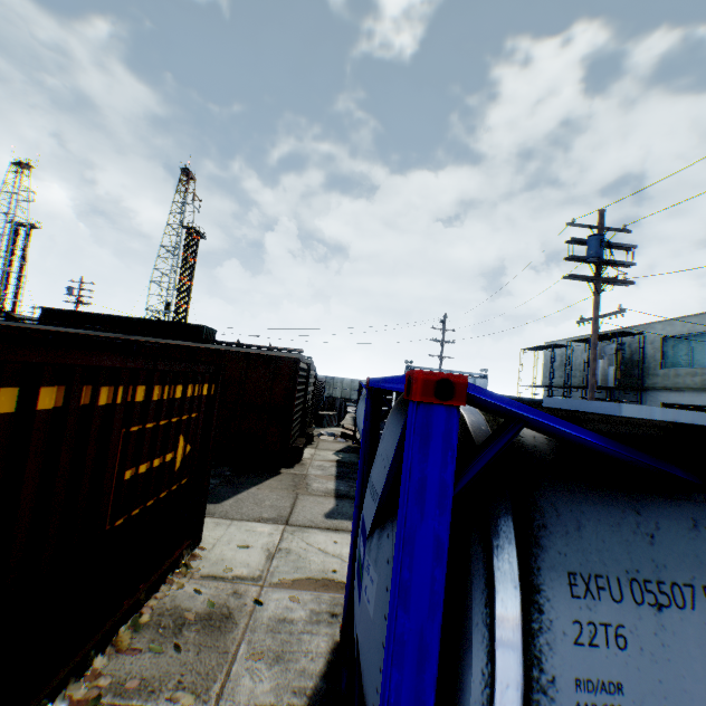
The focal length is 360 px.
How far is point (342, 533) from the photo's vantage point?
6.96 m

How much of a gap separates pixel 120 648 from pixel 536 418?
4630 millimetres

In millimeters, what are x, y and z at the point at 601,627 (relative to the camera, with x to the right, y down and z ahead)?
(1068, 1182, 1531)

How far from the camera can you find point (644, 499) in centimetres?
180

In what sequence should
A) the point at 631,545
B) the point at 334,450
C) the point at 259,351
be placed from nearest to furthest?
the point at 631,545
the point at 259,351
the point at 334,450

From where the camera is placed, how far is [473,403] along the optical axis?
159cm

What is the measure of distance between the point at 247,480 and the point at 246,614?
5.50 meters

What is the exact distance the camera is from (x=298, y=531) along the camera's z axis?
6.84m

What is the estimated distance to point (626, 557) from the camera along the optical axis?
1.64 metres

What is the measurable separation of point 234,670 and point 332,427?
19.0m

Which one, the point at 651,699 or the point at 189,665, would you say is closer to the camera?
the point at 651,699

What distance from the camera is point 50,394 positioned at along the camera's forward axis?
260 cm

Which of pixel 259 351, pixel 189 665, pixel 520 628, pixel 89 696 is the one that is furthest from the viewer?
pixel 259 351

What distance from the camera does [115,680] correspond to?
326 cm

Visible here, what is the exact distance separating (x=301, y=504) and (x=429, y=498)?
298 inches

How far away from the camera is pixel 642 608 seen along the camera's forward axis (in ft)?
5.12

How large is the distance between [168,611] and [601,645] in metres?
4.62

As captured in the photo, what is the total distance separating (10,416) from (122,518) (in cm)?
192

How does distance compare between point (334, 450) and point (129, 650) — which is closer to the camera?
point (129, 650)

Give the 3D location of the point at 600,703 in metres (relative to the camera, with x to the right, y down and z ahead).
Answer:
(1.01, 1.44, 1.46)

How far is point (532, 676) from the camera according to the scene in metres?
1.47

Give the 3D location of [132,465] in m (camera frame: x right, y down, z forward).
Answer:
(-2.32, 1.19, 3.76)
